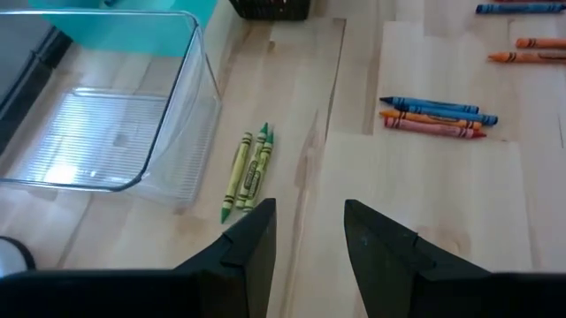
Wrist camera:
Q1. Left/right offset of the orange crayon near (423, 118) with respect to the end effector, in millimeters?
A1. 122 millimeters right to line up with the orange crayon near (423, 118).

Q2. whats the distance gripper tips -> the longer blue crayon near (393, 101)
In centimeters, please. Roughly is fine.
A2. Around 22 centimeters, I'd say.

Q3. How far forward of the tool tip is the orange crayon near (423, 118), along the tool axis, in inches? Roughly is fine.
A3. Approx. 7 inches.

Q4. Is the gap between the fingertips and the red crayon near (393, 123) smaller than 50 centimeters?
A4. Yes.

